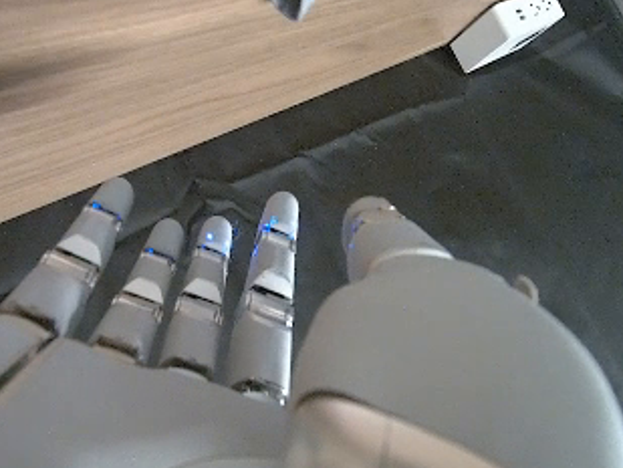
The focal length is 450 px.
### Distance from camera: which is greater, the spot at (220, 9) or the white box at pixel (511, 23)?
the white box at pixel (511, 23)

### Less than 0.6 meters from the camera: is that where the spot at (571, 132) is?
no

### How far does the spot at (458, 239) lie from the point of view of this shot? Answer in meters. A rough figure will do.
0.54 meters

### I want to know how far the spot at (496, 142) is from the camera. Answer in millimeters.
632 millimeters

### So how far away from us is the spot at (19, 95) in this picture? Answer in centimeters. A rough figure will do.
20 centimeters

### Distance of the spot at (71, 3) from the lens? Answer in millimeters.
172 millimeters

